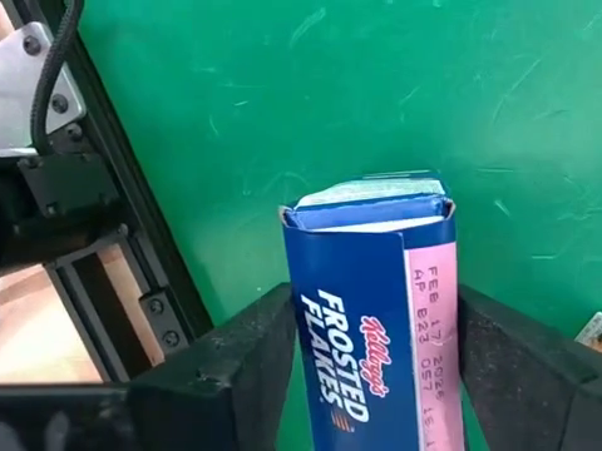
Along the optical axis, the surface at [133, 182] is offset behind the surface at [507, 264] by 3 cm.
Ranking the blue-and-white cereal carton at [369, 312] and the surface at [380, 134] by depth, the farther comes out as the surface at [380, 134].
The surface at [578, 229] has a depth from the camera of 18 cm.
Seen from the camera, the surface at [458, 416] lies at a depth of 9 cm.
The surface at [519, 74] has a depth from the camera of 18 cm.
